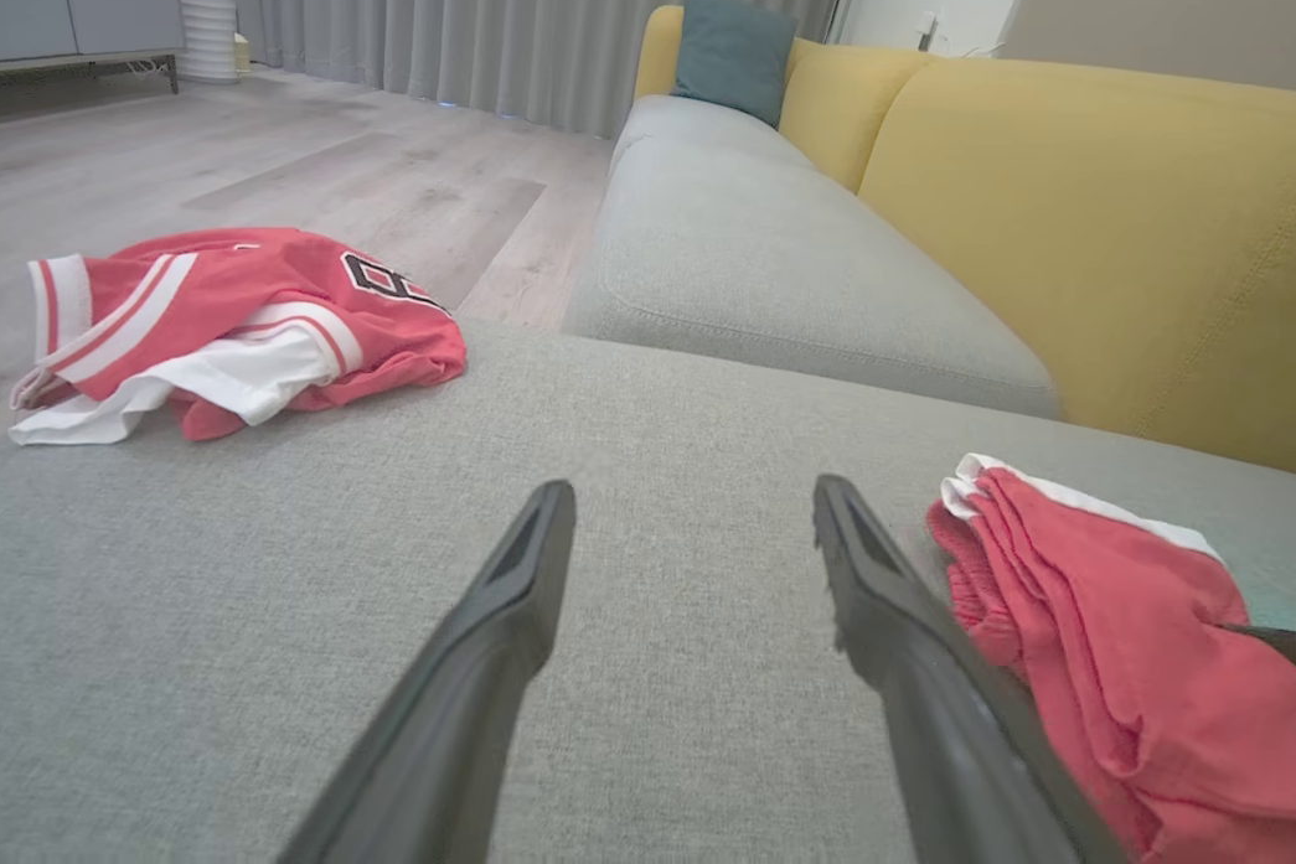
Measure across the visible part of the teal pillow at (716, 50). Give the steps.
Real size ≈ 44.4 cm
Edge pixels: (680, 39), (784, 72)
Apparent size = √((784 - 680)² + (72 - 39)²) = 109 px
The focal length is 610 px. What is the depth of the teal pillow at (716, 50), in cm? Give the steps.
Distance = focal length · real size / apparent size = 610 · 44.4 / 109 = 248.5 cm
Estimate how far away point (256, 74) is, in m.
2.943
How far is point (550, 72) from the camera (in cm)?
328.0
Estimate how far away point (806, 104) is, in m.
2.161
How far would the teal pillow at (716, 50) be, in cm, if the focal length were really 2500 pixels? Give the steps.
Distance = focal length · real size / apparent size = 2500 · 44.4 / 109 = 1018.3 cm
